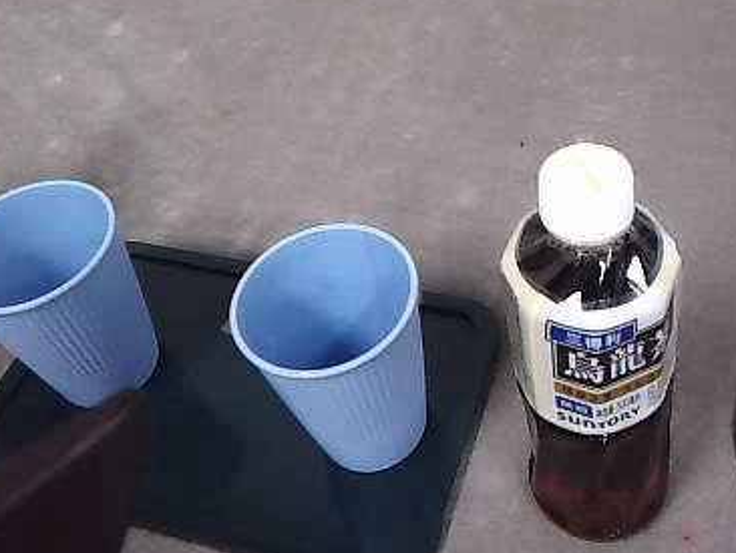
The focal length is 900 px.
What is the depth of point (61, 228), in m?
0.469
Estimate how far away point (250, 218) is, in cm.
58.1
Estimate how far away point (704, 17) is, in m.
0.663
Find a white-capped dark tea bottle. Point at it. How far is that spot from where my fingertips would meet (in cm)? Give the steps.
Where the fingertips would meet: at (447, 413), depth ≈ 12.3 cm
White-capped dark tea bottle: at (590, 350), depth ≈ 30.4 cm
Forward = object depth − fingertip depth = 30.4 − 12.3 = 18.1 cm
Right of the fingertips ≈ 4.9 cm
Down from the fingertips ≈ 2.2 cm
Total distance = √(forward² + right² + down²) = √(18.1² + 4.9² + 2.2²) = 18.9 cm
